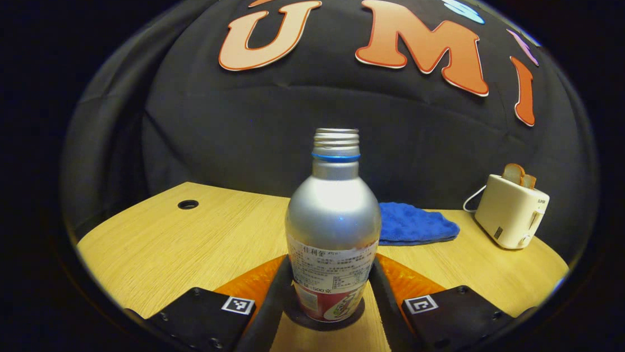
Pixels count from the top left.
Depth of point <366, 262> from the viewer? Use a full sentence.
In camera coordinates, point <366, 262> has a depth of 9.2 cm.

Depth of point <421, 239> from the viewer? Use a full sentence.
In camera coordinates, point <421, 239> has a depth of 24.4 cm.

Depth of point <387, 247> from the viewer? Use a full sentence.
In camera coordinates, point <387, 247> has a depth of 25.5 cm.

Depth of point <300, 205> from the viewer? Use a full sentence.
In camera coordinates, point <300, 205> has a depth of 9.2 cm.

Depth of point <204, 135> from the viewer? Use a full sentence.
In camera coordinates, point <204, 135> has a depth of 42.4 cm.

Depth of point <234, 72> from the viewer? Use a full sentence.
In camera coordinates, point <234, 72> has a depth of 35.7 cm.

